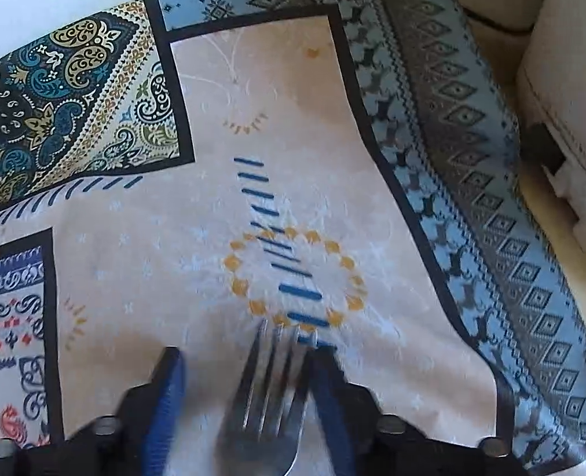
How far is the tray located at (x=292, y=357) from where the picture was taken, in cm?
Not found.
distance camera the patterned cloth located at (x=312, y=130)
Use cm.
18.5
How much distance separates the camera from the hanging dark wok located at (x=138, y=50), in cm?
Hanging dark wok not found.
